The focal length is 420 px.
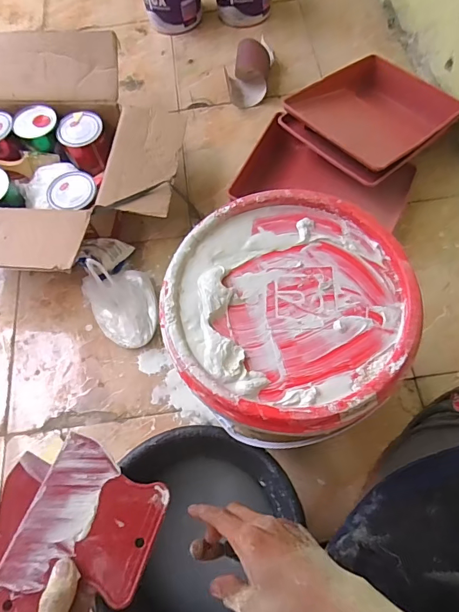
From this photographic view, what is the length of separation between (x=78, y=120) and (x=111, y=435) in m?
0.71

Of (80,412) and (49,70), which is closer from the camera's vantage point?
(80,412)

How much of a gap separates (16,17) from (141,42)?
1.511 feet

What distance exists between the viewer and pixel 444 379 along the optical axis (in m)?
0.83

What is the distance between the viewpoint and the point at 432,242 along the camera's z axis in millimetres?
949

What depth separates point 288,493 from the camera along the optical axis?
0.60 metres

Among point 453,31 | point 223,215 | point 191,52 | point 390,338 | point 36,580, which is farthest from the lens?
point 191,52

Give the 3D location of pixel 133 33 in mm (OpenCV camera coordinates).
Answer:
(-302, -855, 1327)

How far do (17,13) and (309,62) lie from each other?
99.2cm

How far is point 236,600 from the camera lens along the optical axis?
0.39 meters

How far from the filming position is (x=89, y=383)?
0.87 metres

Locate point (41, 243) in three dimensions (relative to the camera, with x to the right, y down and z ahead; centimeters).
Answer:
(-35.6, -11.8, 80.4)

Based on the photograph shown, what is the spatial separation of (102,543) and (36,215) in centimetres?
67.2

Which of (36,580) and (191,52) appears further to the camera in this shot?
(191,52)

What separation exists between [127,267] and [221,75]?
0.65 metres

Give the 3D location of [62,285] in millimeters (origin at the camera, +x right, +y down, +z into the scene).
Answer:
(-377, -47, 956)

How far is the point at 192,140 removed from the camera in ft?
3.71

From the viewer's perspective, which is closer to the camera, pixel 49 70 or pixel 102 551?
pixel 102 551

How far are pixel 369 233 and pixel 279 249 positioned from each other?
0.12m

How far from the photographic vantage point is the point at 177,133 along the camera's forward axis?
37.37 inches

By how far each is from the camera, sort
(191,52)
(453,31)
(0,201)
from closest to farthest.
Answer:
(0,201)
(453,31)
(191,52)

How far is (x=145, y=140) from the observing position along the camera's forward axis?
92.1 cm

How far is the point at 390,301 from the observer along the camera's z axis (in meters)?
0.51
